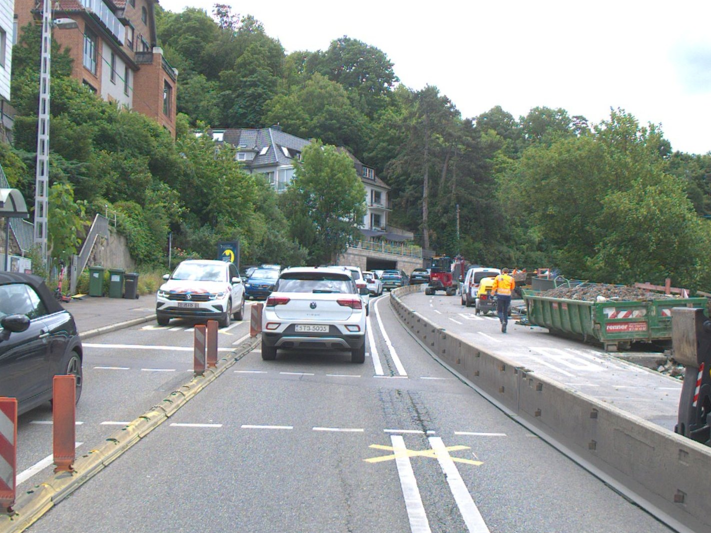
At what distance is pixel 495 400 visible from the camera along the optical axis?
9.94 m

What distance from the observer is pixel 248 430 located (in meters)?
7.64

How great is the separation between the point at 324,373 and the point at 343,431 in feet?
14.9

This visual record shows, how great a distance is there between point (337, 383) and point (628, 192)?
31888 millimetres

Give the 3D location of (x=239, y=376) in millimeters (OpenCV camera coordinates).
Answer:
(-1660, 1498, 11506)

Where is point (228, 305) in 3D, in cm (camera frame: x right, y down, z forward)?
(-325, 95, 2048)

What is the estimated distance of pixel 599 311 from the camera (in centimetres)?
1744

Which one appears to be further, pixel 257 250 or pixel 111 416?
pixel 257 250

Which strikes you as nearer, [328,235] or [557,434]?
[557,434]

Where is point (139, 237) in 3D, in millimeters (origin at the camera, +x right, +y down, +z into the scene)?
(-10600, -1380, 39139)

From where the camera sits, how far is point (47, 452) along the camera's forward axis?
6.57 meters

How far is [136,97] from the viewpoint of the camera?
59.9 metres

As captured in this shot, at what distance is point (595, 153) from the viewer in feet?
133

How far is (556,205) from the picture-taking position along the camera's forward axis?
142ft

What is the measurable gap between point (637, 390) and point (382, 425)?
507 centimetres

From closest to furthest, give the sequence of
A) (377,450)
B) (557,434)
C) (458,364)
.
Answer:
(377,450), (557,434), (458,364)

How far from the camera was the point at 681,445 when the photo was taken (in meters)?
5.31

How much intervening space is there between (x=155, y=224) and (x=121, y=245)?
430 cm

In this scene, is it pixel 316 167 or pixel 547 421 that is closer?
pixel 547 421

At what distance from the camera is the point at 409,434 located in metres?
7.66

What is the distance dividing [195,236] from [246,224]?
152 inches

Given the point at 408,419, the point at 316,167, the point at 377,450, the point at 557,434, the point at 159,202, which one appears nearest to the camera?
the point at 377,450

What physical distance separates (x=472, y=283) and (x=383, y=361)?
24.1 meters
